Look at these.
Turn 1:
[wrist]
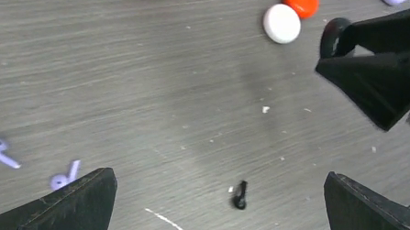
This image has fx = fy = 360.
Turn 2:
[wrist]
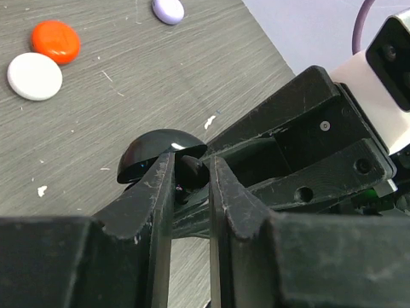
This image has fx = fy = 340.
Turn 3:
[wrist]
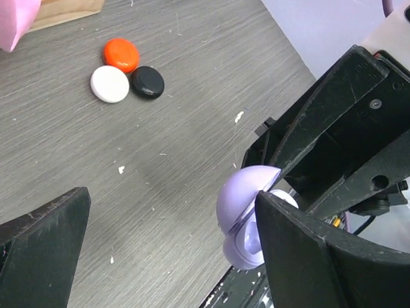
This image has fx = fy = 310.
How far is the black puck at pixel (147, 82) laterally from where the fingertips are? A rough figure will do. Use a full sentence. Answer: Laterally, the black puck at pixel (147, 82) lies away from the gripper tips by 4 cm to the left.
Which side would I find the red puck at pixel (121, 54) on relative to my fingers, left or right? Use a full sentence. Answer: For alignment with the red puck at pixel (121, 54), the direction of travel is left.
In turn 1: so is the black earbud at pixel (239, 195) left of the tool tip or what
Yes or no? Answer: no
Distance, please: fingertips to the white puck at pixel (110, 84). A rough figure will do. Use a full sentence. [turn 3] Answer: Measured from the fingertips, the white puck at pixel (110, 84) is 28 cm away.
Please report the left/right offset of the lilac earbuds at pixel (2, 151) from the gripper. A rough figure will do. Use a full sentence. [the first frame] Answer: The lateral move that lines the hand up with the lilac earbuds at pixel (2, 151) is 19 cm to the left.
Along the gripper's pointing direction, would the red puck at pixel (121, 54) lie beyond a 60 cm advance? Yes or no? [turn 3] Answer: no
